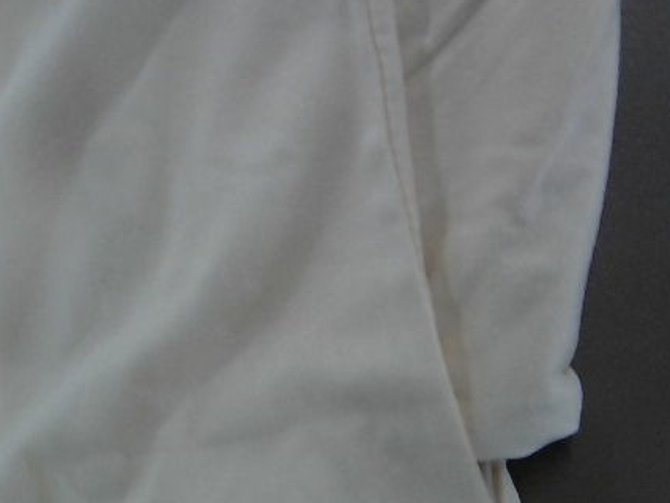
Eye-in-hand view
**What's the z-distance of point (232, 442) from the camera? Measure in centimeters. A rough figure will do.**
Roughly 18 centimeters.

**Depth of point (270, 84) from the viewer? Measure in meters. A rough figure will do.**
Roughly 0.18 meters.

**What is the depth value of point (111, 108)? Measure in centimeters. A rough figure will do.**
Roughly 18 centimeters.

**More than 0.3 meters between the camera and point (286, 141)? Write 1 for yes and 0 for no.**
0

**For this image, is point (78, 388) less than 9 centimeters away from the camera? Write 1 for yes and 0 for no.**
0

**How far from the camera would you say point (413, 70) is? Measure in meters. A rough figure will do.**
Roughly 0.17 meters.

